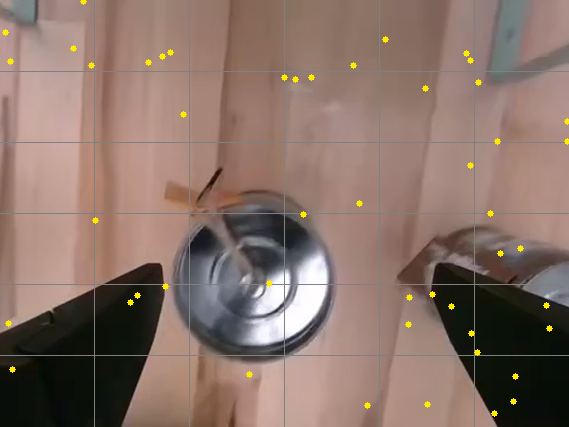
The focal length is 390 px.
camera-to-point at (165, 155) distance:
26.1cm
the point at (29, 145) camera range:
25.5cm
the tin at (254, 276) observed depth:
18.0cm
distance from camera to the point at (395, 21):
26.3cm
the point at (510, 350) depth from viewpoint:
8.0cm
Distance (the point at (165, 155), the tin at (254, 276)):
12.6cm
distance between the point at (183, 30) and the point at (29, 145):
13.2cm
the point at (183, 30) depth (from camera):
25.5cm
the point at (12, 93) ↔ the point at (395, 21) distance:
26.4cm
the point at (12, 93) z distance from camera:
25.1cm
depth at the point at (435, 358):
28.5cm
